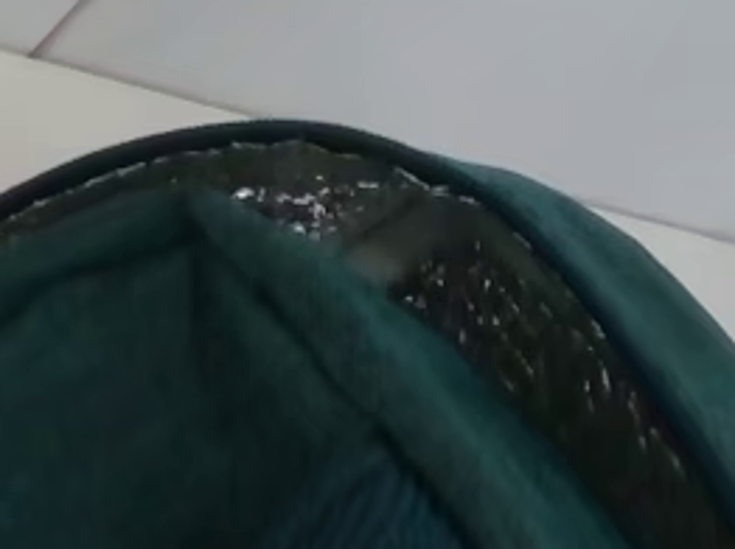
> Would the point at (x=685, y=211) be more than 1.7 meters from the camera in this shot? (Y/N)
N.
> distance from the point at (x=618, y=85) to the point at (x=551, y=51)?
0.046 meters.
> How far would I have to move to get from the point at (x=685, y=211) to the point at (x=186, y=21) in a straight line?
0.312 meters.
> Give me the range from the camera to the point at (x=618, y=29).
0.588 meters.
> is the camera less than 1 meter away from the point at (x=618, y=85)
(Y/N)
Y.
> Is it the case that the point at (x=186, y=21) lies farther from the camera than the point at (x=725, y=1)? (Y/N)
N.
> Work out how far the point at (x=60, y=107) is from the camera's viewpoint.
0.483 meters.
